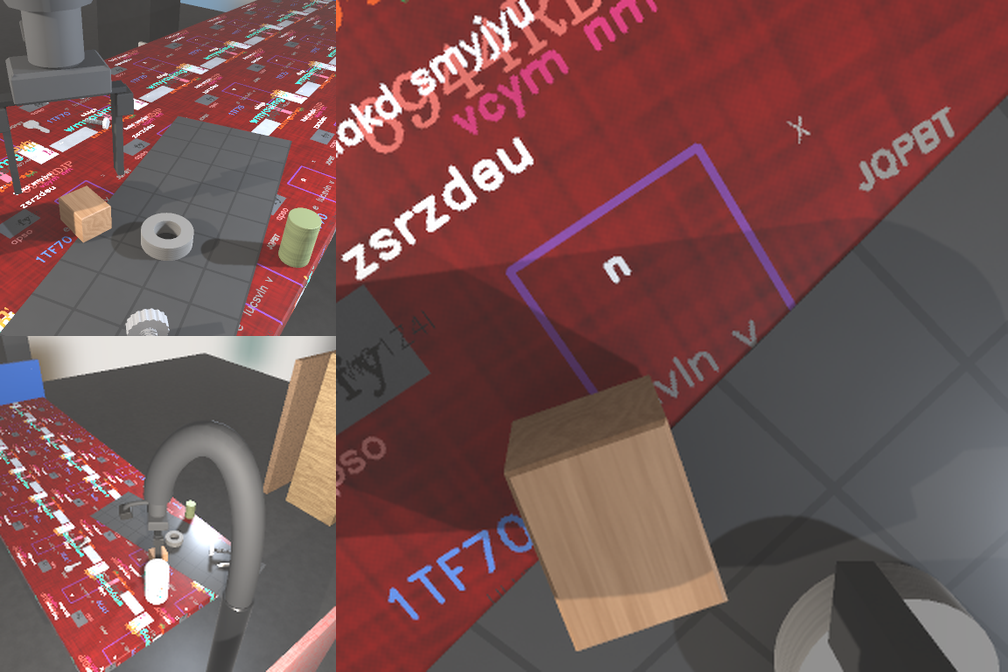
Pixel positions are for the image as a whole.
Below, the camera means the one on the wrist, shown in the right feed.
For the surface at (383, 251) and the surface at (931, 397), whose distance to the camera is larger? surface at (931, 397)
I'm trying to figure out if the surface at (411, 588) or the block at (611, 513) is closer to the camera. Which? block at (611, 513)
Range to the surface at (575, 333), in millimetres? 203
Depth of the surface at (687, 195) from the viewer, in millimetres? 198
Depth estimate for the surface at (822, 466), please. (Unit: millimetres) 222
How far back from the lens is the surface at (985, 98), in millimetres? 204
